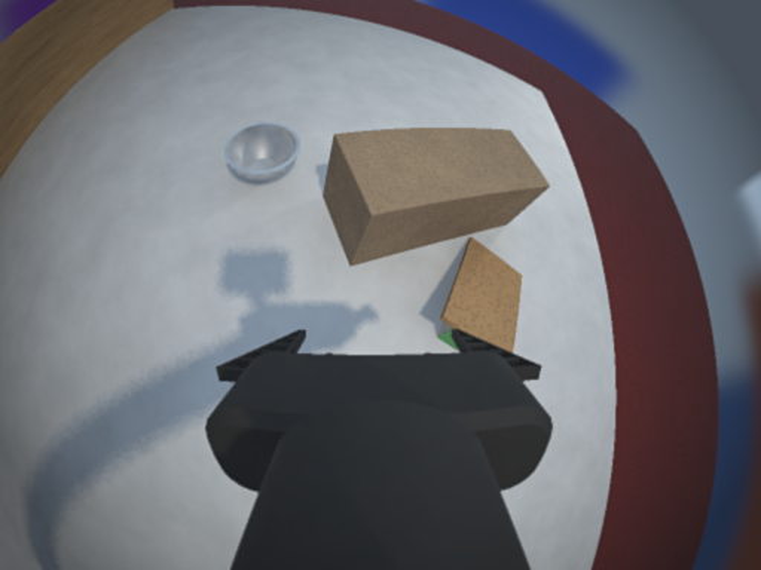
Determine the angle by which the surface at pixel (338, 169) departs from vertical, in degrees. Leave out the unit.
0
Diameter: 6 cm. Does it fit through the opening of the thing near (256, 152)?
yes
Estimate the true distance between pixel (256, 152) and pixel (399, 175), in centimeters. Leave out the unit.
20
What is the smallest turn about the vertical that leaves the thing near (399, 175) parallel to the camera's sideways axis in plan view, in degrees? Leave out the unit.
23
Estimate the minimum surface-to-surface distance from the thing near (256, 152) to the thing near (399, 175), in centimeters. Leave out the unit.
4
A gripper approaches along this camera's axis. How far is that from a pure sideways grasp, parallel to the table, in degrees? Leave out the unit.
64
